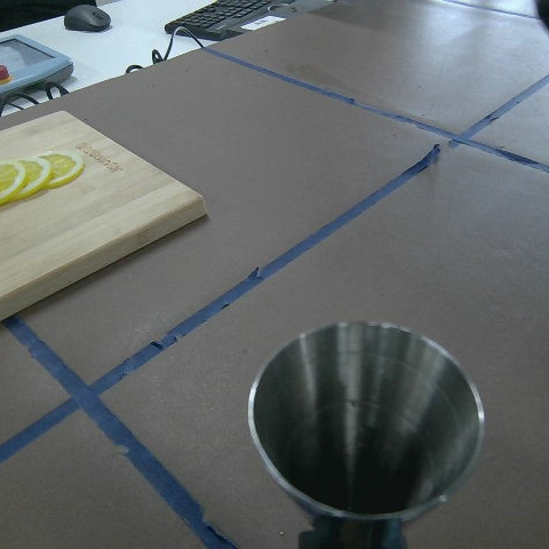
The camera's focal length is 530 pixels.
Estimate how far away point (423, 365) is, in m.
0.14
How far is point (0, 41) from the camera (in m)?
0.97
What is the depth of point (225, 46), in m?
0.72
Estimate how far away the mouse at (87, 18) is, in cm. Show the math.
Actual size ≈ 9.6 cm
Endpoints: (64, 18), (110, 18)
Apparent size = 110 - 64 = 46 px
Depth = focal length * actual size / apparent size = 530 * 9.6 / 46 = 110.6 cm
